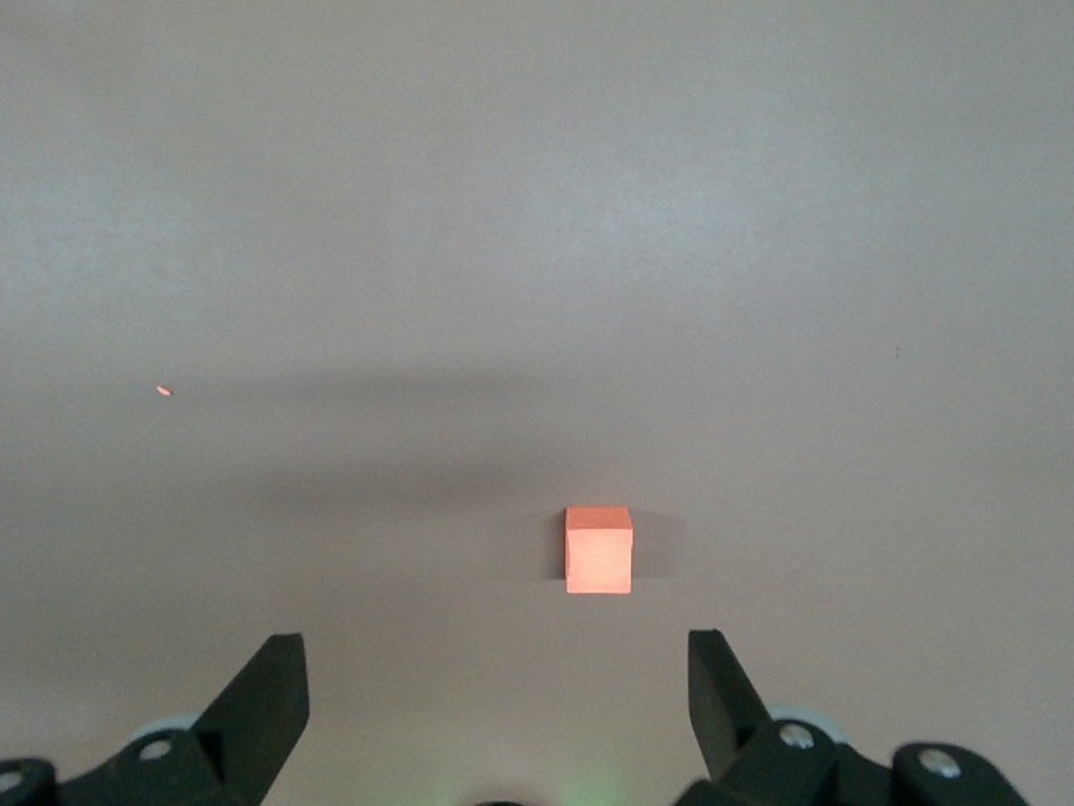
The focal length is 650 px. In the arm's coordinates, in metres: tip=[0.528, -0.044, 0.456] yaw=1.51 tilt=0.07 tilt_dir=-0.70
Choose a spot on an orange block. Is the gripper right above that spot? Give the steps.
Orange block: at (598, 529)
Where the gripper would land: (545, 383)
Gap right in the image ≈ 0.048 m
Gap up in the image ≈ -0.125 m
Image right, in the arm's axes = (cos(yaw), sin(yaw)) = (cos(1.51), sin(1.51)) = (0.061, 0.998)
Image up, in the arm's axes = (-sin(yaw), cos(yaw)) = (-0.998, 0.061)
Move = gap right × image right + gap up × image up = 0.048 × (0.061, 0.998) + (-0.125) × (-0.998, 0.061) = (0.128, 0.040) m
Goal = tip + move = (0.528, -0.044) + (0.128, 0.040) = (0.656, -0.004) m
Distance to move = √(0.128² + 0.040²) = 0.134 m
Lined up (within 0.02 m)? 0.134 ≥ 0.02, so no
